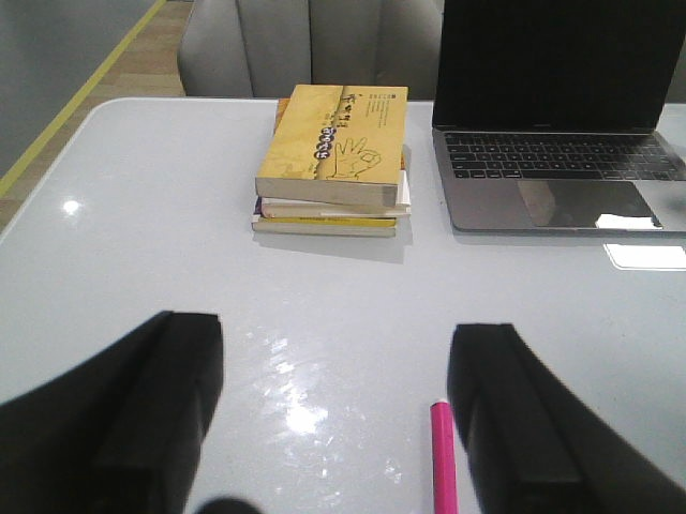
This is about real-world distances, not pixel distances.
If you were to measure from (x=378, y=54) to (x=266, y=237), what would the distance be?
59.0cm

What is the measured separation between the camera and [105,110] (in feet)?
2.463

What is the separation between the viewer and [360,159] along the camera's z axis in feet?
1.814

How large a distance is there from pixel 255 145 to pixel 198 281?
247 millimetres

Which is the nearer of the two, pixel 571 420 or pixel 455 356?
pixel 571 420

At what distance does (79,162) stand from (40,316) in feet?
0.819

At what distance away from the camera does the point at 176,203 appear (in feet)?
1.963

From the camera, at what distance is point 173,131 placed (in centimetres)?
71.6

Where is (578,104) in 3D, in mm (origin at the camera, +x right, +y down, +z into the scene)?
(309, -170, 698)

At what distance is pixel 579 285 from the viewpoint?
0.510 meters

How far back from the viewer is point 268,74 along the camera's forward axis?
1.018 meters

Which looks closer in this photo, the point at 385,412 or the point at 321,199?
the point at 385,412

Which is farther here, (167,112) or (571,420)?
(167,112)

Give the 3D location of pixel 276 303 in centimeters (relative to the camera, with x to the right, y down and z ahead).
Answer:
(-6.3, 6.6, 49.0)

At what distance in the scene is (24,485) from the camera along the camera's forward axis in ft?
0.201

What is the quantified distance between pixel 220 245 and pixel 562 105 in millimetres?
479

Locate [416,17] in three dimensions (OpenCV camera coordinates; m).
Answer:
(0.129, -0.385, 0.943)

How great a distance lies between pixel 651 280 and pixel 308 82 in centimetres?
73.6

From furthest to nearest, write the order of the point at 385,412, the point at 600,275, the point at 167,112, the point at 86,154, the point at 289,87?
1. the point at 289,87
2. the point at 167,112
3. the point at 86,154
4. the point at 600,275
5. the point at 385,412

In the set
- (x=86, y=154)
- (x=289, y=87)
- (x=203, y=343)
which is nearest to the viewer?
(x=203, y=343)

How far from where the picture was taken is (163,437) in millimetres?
77

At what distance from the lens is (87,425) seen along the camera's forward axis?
73mm
